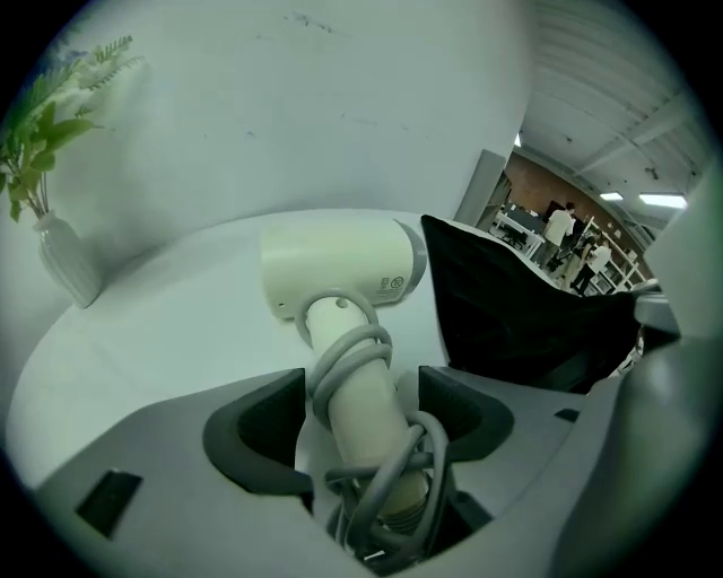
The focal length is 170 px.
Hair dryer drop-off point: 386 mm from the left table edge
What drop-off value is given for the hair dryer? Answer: 386 mm
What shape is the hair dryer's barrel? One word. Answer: Cylindrical
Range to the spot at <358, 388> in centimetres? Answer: 7.3cm
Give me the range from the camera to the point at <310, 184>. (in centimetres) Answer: 28.6cm
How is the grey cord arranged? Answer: It is wrapped around the hair dryer's handle.
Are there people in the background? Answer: Yes, there are people in the background.
